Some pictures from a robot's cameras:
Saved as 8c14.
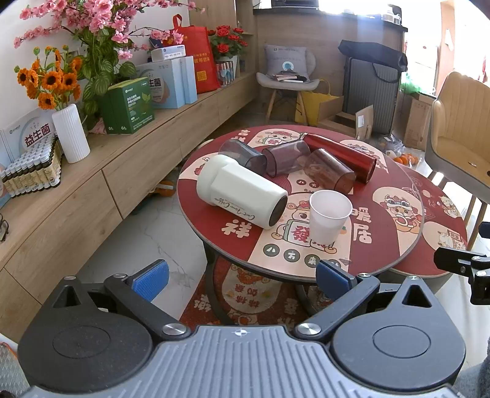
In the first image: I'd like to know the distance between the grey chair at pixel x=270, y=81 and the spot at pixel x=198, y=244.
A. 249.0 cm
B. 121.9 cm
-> B. 121.9 cm
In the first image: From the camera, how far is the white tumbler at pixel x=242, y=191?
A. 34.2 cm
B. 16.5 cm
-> A. 34.2 cm
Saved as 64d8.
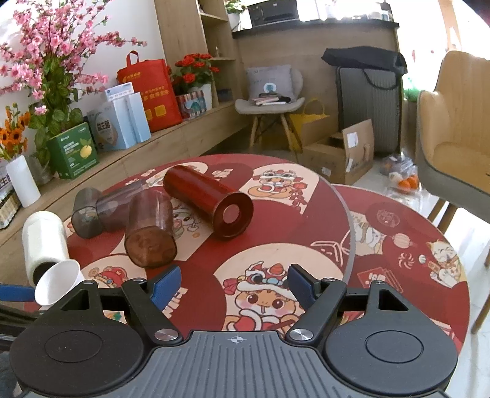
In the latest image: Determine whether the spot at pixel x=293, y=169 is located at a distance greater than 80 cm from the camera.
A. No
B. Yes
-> A. No
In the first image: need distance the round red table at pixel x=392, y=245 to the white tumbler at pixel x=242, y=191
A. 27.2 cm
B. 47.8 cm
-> A. 27.2 cm
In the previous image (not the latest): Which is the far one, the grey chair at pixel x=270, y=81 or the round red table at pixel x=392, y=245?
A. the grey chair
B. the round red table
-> A. the grey chair
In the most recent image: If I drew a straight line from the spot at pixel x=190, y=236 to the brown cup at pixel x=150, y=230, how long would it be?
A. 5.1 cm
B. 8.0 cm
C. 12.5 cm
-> B. 8.0 cm
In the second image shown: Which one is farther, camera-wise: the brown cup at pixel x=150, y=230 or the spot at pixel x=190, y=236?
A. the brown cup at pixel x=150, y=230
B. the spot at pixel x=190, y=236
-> B. the spot at pixel x=190, y=236
